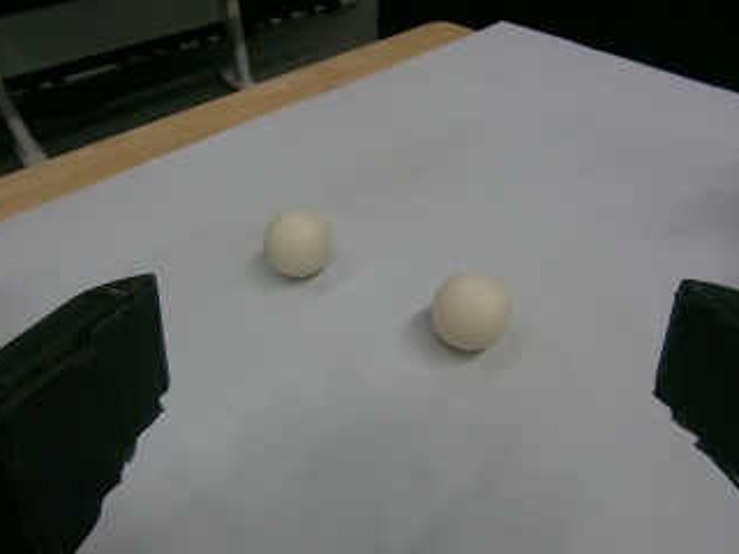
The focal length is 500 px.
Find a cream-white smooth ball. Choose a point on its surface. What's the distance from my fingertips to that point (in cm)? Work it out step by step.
Where the fingertips would meet: at (407, 310), depth ≈ 11.4 cm
Cream-white smooth ball: at (472, 305), depth ≈ 24.4 cm
Forward = object depth - fingertip depth = 24.4 - 11.4 = 13.0 cm
Right of the fingertips ≈ 4.3 cm
Down from the fingertips ≈ 0.6 cm
Straight-line distance = √(forward² + right² + down²) = √(13.0² + 4.3² + 0.6²) = 13.7 cm
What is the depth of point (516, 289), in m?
0.299
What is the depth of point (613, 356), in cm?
26.4
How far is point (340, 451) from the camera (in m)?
0.228
